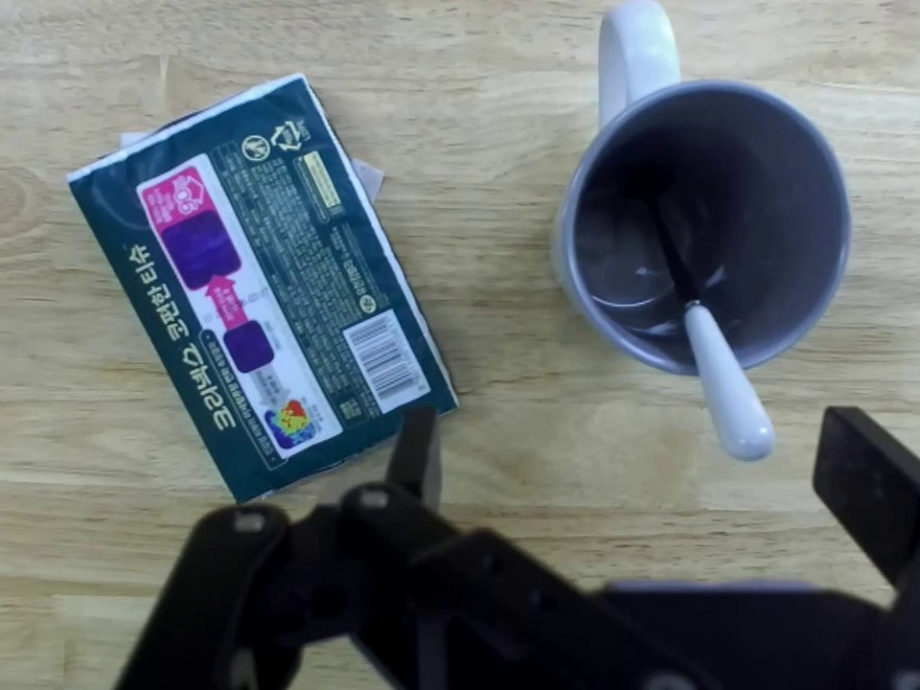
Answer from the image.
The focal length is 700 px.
Operator: length the dark green tissue pack located at x=266, y=287 please
Report lengths in millimetres. Reply in plain English.
Robot: 159 millimetres end to end.
Operator: Do you know how wide the dark green tissue pack located at x=266, y=287 is in millimetres? Reply in plain English.
Robot: I'd say 109 millimetres.
Operator: Say which is more distant from the camera: the spoon located at x=727, y=383 or the dark green tissue pack located at x=266, y=287. Reply in plain English.
Robot: It's the dark green tissue pack.
